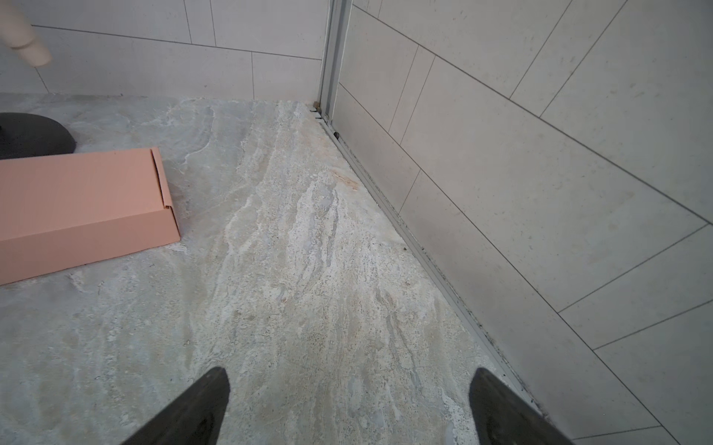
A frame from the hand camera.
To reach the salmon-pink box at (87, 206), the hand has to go left.
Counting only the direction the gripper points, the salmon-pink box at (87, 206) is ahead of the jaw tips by one hundred forty-nine millimetres.
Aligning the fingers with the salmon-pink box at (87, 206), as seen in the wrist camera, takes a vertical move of fourteen millimetres up.
